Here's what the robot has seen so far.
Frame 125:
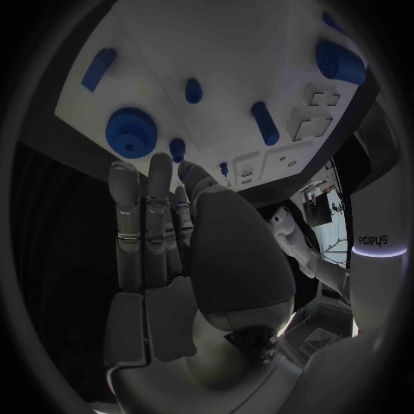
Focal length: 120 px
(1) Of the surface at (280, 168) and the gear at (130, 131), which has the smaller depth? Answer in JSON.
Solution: {"estimate": "gear at (130, 131)"}
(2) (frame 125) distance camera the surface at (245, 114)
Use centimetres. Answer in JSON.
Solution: {"estimate_cm": 10.6}
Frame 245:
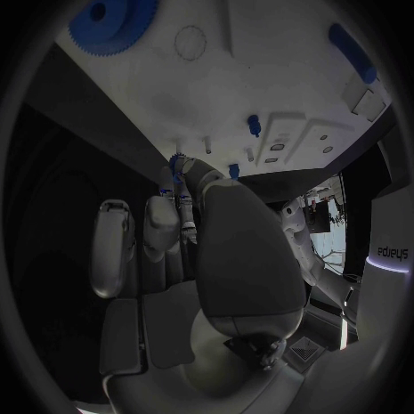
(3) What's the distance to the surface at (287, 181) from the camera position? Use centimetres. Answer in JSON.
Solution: {"estimate_cm": 34.1}
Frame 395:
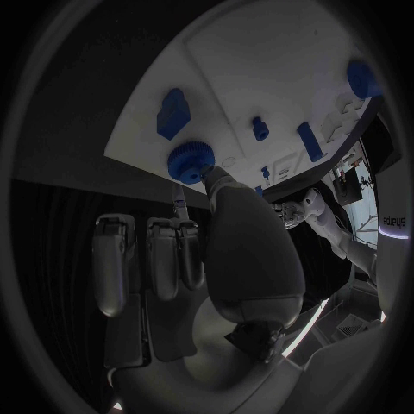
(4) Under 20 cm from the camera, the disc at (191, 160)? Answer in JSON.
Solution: {"estimate": true}
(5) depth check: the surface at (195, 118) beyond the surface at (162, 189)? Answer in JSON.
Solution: {"estimate": false}
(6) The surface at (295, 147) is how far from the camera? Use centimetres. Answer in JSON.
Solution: {"estimate_cm": 16.0}
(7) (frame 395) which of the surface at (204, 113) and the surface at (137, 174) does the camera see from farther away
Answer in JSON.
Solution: {"estimate": "surface at (137, 174)"}
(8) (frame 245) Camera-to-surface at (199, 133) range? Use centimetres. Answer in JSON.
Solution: {"estimate_cm": 14.7}
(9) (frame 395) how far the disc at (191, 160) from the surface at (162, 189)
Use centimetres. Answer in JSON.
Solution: {"estimate_cm": 10.7}
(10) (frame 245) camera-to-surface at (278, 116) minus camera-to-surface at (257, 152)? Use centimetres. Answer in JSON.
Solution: {"estimate_cm": -7.8}
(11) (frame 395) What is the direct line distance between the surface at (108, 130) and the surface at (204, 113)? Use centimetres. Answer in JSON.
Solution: {"estimate_cm": 9.1}
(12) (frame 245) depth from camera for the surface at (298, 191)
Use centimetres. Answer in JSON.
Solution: {"estimate_cm": 46.2}
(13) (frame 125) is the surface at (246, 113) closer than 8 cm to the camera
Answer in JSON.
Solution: {"estimate": false}
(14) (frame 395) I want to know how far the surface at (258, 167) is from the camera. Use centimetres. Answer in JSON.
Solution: {"estimate_cm": 21.0}
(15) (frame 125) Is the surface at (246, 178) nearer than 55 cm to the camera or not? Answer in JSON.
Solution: {"estimate": true}
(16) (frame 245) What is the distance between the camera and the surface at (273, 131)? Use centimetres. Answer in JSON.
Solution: {"estimate_cm": 13.5}
